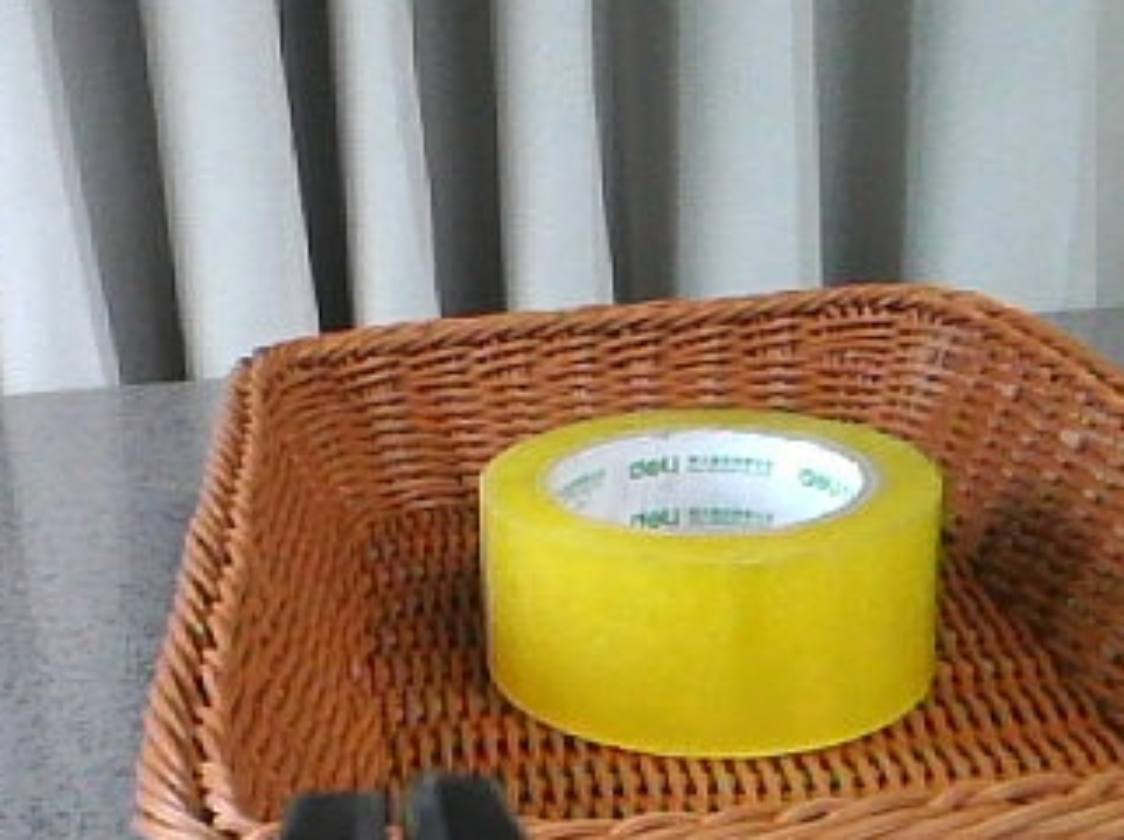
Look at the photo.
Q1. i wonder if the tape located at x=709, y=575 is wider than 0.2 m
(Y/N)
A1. N

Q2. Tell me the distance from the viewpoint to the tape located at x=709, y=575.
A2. 38 cm

